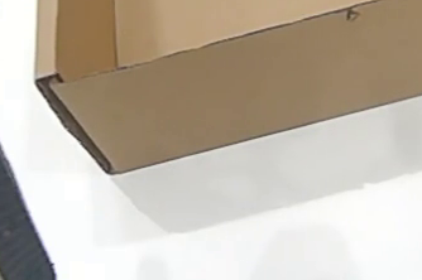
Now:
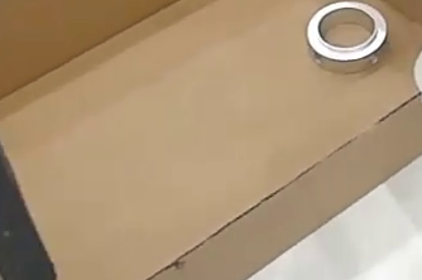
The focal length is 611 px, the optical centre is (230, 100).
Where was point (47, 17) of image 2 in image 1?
out of view
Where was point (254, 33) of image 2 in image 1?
out of view
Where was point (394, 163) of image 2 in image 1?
out of view
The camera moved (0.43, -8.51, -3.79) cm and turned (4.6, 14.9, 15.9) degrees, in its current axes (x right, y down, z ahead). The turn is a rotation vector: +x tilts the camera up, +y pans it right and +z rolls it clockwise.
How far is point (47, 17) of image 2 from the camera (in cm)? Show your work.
Match in image 1: out of view, so can't triangulate
Depth: about 39.0 cm
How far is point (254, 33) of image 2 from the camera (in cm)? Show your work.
Match in image 1: out of view, so can't triangulate
Depth: about 40.9 cm
